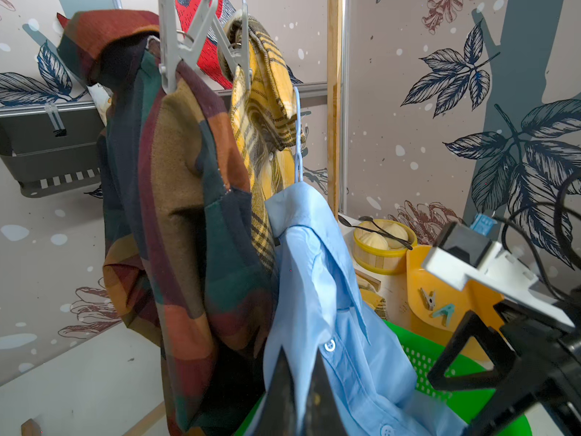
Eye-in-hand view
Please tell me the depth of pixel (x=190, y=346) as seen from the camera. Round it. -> From the lens, pixel (x=190, y=346) is about 21 cm away.
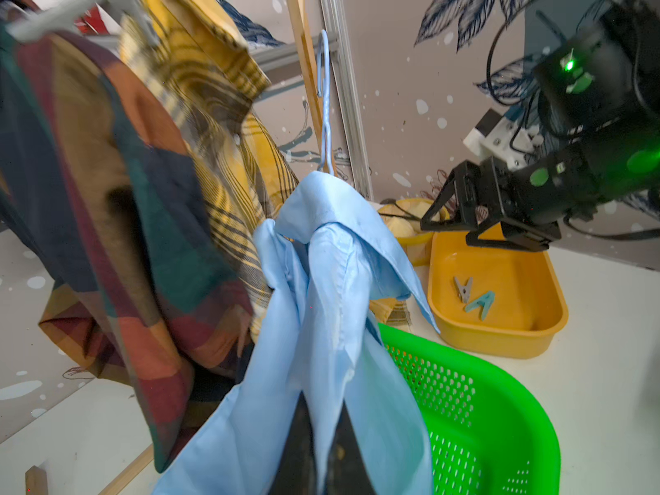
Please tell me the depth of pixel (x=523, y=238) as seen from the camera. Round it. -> From the lens, pixel (x=523, y=238) is about 29 cm away.
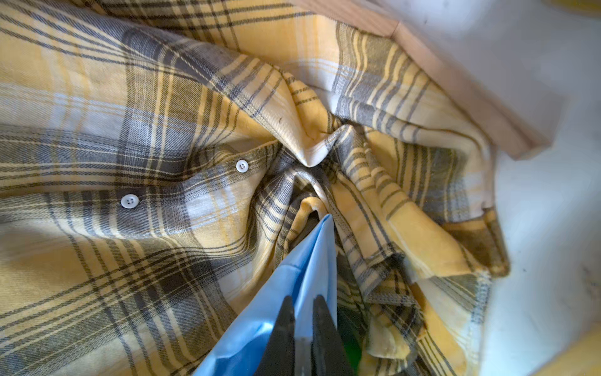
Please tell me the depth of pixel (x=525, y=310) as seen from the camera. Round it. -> From the lens, pixel (x=525, y=310) is about 13 cm away.
